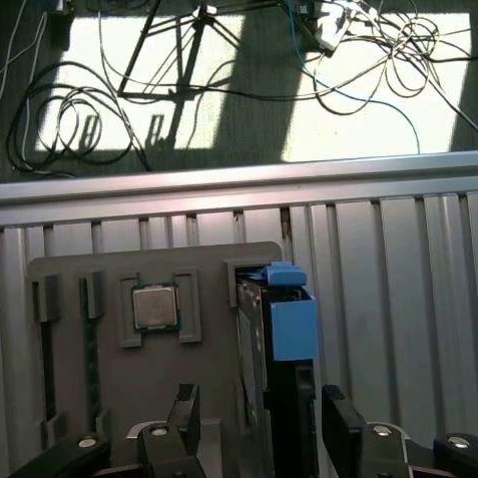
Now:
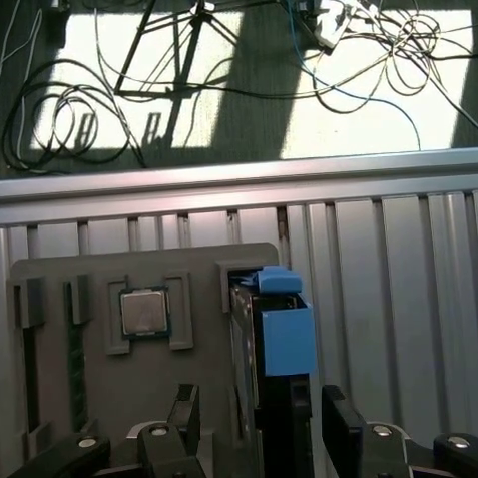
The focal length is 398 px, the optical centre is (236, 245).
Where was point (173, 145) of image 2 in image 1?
[176, 146]
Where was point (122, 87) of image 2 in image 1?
[126, 89]
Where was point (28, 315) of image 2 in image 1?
[46, 309]
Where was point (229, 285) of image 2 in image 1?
[237, 281]
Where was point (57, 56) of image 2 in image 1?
[61, 58]
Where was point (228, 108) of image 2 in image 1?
[230, 110]
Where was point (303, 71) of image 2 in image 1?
[303, 73]
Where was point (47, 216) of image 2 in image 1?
[62, 217]
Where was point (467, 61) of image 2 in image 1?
[465, 63]
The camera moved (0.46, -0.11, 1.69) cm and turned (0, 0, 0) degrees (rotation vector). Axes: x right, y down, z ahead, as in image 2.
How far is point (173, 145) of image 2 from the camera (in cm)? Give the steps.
Match in image 1: (176, 146)
Lens distortion: small
Without the rotation = (176, 146) rotated by (0, 0, 0) degrees = (176, 146)
Parallax in x = 176 - 173 = 3 px, too small to triangulate
Depth ~ 116.9 cm
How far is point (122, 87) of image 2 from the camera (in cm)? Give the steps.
Match in image 1: (126, 89)
Lens distortion: small
Without the rotation = (126, 89) rotated by (0, 0, 0) degrees = (126, 89)
Parallax in x = 126 - 122 = 4 px, too small to triangulate
Depth ~ 116.8 cm
